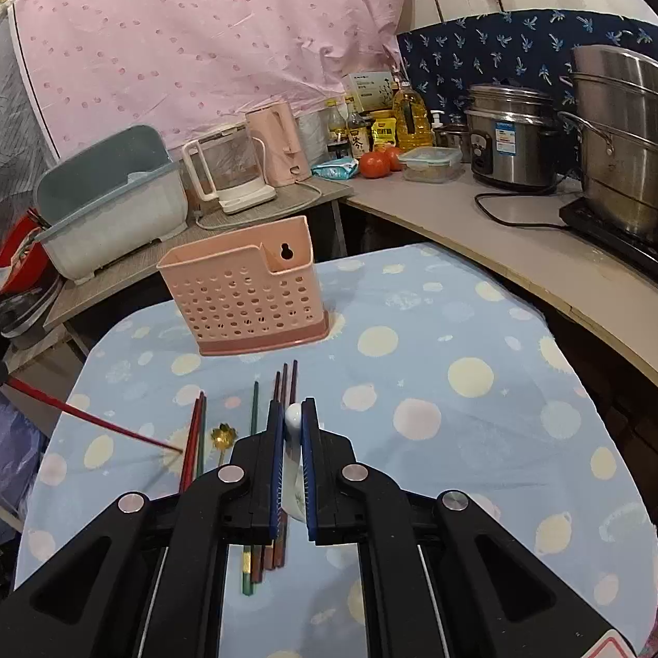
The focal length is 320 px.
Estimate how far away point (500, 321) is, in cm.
35.1
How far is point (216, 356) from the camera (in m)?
0.44
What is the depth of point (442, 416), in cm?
27.9
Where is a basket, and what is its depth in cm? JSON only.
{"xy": [245, 290], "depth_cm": 36.9}
